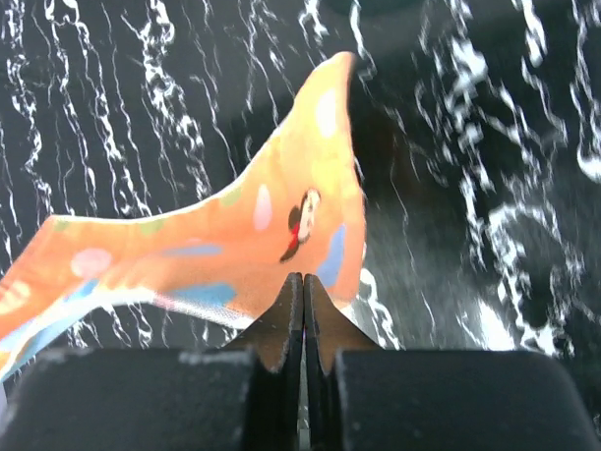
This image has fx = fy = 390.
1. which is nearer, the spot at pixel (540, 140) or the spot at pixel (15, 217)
The closer one is the spot at pixel (540, 140).
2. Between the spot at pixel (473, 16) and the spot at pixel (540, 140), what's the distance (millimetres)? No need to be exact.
Close to 123 millimeters.
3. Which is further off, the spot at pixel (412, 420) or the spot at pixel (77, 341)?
The more distant is the spot at pixel (77, 341).
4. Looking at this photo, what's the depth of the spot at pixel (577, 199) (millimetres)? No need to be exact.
Estimated at 311 millimeters.
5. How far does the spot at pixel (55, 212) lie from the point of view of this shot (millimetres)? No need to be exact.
The spot at pixel (55, 212) sits about 586 millimeters away.
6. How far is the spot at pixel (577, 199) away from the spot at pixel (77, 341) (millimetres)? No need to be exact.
~676 millimeters
